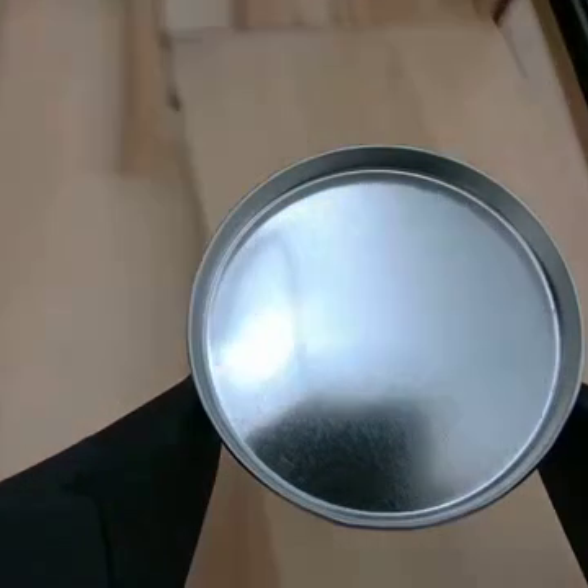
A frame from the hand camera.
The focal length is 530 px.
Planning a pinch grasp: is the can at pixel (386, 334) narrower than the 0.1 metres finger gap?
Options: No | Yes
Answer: Yes
